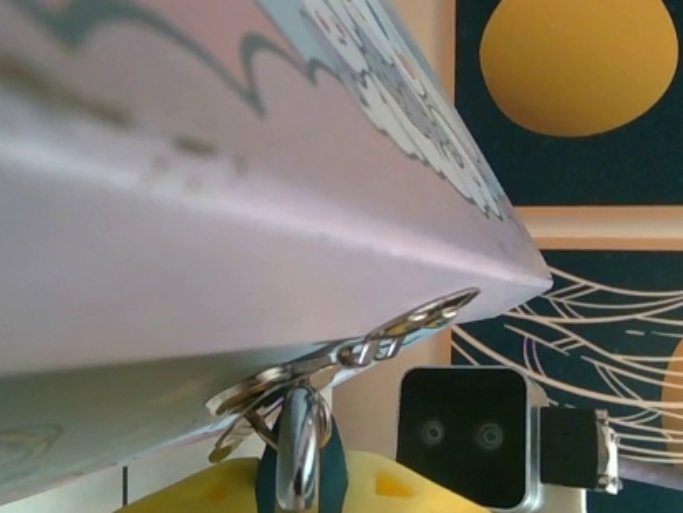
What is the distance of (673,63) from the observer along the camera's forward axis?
640mm

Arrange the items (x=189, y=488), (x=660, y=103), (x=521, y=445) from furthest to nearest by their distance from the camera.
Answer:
(x=660, y=103) > (x=521, y=445) > (x=189, y=488)

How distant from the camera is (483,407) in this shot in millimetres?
205

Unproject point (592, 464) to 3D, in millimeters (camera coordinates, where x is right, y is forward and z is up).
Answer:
(73, 198, -61)

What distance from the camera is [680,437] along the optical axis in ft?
2.095

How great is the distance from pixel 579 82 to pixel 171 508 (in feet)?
2.177

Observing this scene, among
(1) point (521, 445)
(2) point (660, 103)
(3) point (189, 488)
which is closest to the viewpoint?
(3) point (189, 488)

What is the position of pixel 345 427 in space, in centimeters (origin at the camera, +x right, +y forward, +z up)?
(0.3, 68.3, -17.7)

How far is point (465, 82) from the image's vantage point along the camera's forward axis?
2.216 feet

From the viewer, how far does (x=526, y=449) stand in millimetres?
196

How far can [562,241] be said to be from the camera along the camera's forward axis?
65.9cm

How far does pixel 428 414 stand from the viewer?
0.211m

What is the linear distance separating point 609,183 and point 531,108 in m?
0.104

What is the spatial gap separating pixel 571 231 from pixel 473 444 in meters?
0.497

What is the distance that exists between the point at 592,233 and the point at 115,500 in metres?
0.535

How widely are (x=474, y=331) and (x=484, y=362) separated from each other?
0.033 meters

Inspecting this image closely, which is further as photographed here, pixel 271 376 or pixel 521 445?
pixel 521 445

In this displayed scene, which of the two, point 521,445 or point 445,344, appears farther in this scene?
point 445,344

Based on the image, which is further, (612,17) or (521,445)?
(612,17)

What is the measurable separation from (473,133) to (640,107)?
15.6 centimetres

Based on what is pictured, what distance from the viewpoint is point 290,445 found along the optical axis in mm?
72

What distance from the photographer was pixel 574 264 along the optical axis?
0.657m

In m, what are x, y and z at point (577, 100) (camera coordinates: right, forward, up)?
(0.229, 0.656, 0.152)
